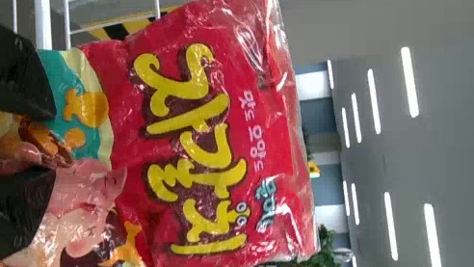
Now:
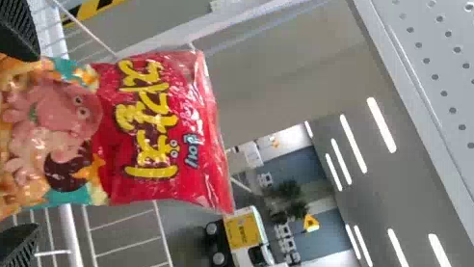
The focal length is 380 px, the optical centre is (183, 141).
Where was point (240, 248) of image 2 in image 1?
hidden
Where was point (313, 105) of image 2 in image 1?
[351, 40]
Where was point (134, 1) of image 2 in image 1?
out of view
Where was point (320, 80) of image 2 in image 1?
[368, 9]
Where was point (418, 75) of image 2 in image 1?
out of view
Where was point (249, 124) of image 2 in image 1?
hidden
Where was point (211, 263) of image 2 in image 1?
hidden
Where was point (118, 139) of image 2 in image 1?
moved
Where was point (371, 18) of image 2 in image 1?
out of view
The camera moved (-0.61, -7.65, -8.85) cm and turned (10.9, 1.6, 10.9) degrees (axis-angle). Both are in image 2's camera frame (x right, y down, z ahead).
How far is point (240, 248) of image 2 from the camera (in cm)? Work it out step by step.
Same point in image 1: hidden, so can't triangulate
Estimated depth ≈ 450.2 cm
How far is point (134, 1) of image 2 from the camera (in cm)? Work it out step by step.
Same point in image 1: out of view, so can't triangulate
Estimated depth ≈ 168.1 cm
